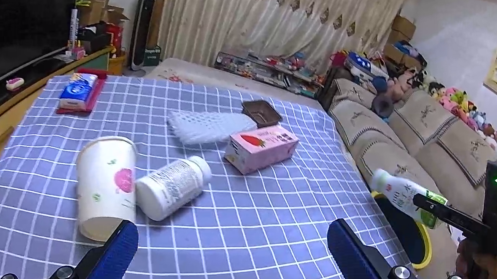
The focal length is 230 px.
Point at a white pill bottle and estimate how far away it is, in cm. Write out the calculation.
Pixel: (173, 188)
Edge pixels: (163, 166), (183, 205)
Span in pixels = sqrt((183 - 163)^2 + (205 - 166)^2) = 44 px
Physical span: about 4.5 cm
Distance = focal length * physical span / span in pixels = 230 * 4.5 / 44 = 23.5 cm
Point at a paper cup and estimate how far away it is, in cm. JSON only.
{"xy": [107, 186], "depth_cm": 18.3}
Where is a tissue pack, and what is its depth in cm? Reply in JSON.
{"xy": [78, 91], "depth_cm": 32.8}
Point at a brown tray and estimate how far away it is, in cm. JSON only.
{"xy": [262, 112], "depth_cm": 44.6}
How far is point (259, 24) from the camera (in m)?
2.510
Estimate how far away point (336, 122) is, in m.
1.995
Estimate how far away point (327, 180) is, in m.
0.383
